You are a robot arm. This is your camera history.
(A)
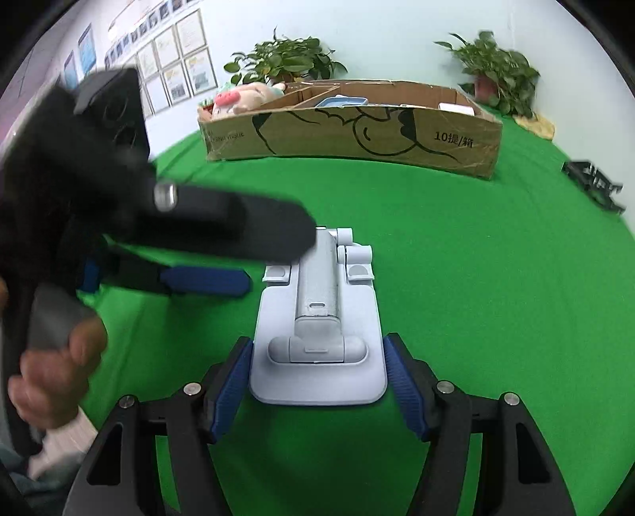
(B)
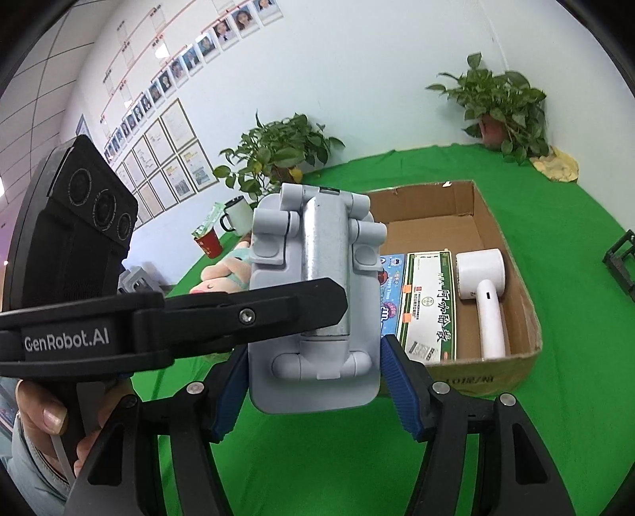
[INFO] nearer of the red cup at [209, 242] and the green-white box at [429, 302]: the green-white box
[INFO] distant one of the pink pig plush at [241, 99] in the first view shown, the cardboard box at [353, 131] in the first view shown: the pink pig plush
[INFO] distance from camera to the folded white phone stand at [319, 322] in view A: 116 mm
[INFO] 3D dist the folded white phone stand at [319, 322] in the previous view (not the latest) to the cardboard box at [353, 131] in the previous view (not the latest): 244 mm
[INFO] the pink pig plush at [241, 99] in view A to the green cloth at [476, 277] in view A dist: 398 mm
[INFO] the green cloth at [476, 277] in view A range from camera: 149 mm
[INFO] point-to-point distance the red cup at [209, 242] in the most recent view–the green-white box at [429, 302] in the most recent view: 663 mm
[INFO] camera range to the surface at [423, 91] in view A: 420 mm
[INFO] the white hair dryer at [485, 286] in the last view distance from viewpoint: 232 mm
